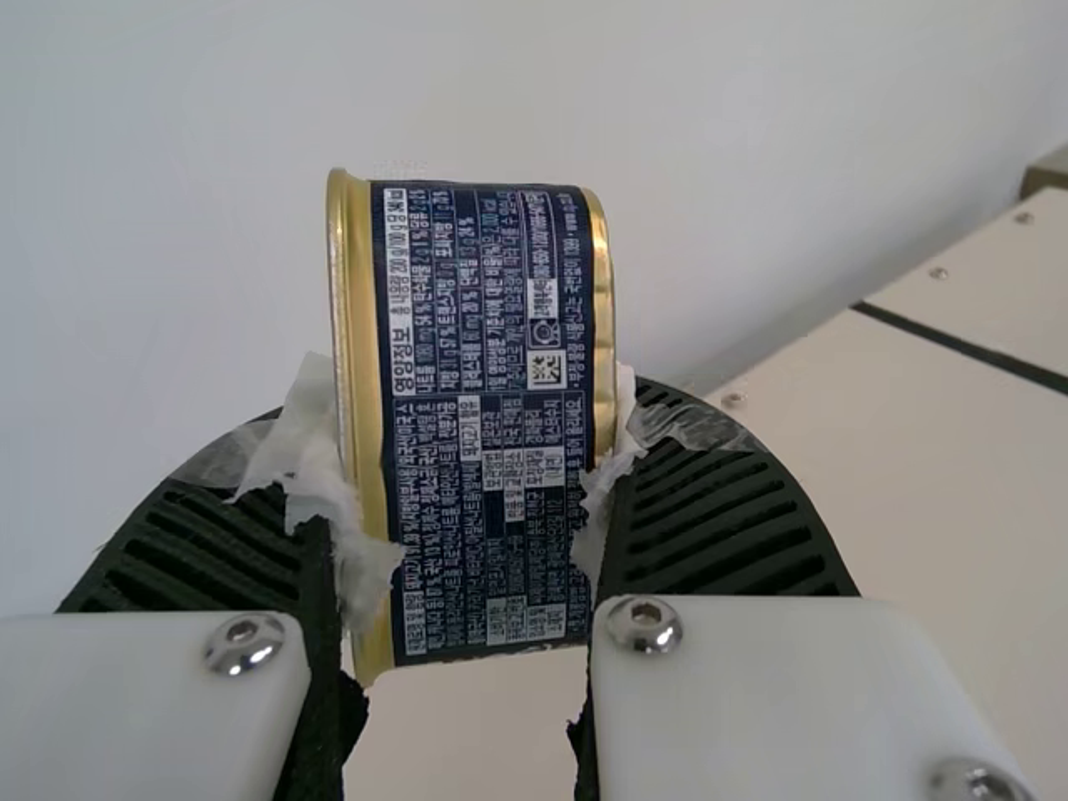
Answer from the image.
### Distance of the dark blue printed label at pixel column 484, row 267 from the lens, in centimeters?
10.3

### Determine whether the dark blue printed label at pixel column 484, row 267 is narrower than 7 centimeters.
Yep

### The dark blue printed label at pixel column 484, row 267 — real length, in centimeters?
7.8

